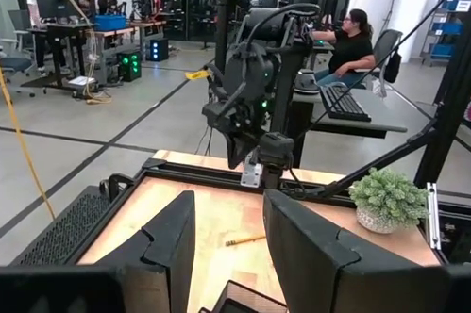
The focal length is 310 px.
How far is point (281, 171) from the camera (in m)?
0.824
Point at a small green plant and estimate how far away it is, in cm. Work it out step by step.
Pixel: (385, 194)
Edges: (380, 218), (402, 174)
Apparent span = sqrt((402 - 380)**2 + (218 - 174)**2) = 49 px
Physical span ~ 11.0 cm
Distance = focal length * physical span / apparent span = 310 * 11.0 / 49 = 69.6 cm
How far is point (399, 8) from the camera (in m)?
4.749
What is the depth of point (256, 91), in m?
0.462
